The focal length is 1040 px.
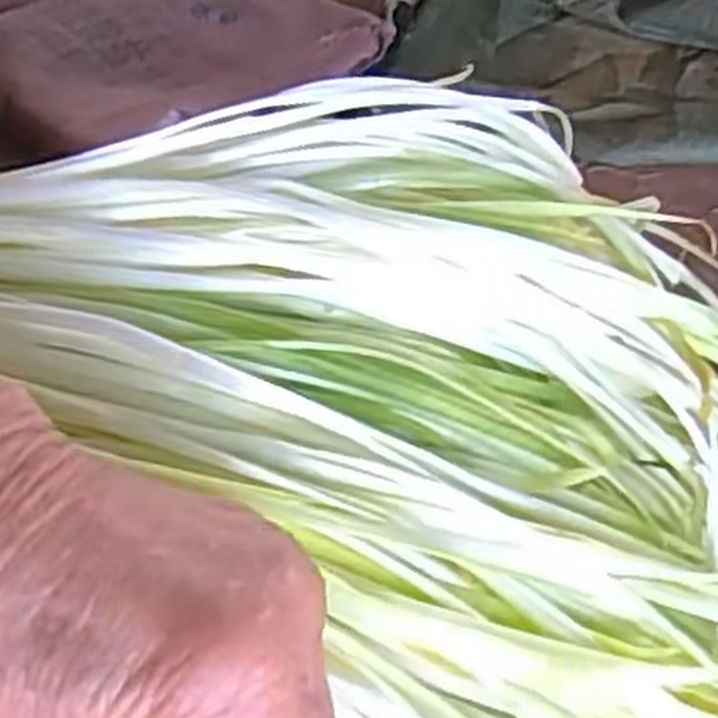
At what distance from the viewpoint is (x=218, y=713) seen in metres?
0.195

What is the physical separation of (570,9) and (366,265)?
2.735 ft

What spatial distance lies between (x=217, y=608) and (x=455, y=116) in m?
0.228

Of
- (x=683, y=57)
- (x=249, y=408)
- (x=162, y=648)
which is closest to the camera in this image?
(x=162, y=648)

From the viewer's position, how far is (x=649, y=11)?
1038mm

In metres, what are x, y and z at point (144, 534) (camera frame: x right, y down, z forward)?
(-0.041, 0.033, 0.212)

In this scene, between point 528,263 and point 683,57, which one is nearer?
point 528,263

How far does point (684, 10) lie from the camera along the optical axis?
100.2 centimetres

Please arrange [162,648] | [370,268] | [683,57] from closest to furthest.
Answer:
[162,648] → [370,268] → [683,57]

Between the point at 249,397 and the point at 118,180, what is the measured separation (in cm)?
8.4

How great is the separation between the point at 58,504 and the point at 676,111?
0.853m

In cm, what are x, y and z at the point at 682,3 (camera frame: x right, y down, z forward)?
(32.9, -36.1, 101.3)

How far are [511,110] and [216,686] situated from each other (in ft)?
0.872

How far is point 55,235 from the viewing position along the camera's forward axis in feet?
1.049

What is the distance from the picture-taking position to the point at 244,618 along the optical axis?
7.86 inches

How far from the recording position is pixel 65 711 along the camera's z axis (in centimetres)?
19.7

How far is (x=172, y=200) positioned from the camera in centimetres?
32.4

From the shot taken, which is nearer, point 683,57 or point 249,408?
point 249,408

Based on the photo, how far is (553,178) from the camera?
41.0 centimetres

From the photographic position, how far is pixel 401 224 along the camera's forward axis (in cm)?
33.5

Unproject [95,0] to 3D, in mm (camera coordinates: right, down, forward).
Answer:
(-256, -347, 979)

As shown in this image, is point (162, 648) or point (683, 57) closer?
point (162, 648)

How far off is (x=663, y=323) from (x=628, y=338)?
14mm
